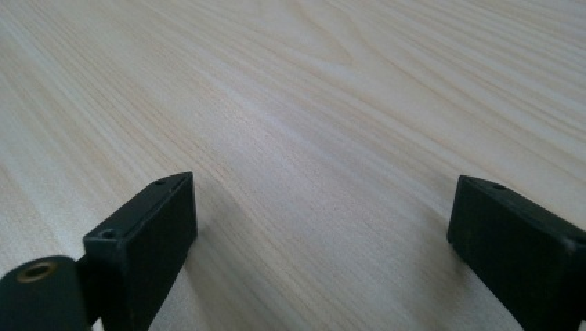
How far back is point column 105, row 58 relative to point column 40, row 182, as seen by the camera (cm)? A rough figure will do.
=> 3
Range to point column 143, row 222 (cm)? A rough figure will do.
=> 6
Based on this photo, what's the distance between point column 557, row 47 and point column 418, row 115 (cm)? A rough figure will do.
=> 9
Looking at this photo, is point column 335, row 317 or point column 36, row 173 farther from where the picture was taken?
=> point column 36, row 173
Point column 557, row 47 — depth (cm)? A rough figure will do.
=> 14
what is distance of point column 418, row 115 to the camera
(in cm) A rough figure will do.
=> 13
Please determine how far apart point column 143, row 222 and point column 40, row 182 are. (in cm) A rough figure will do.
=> 8
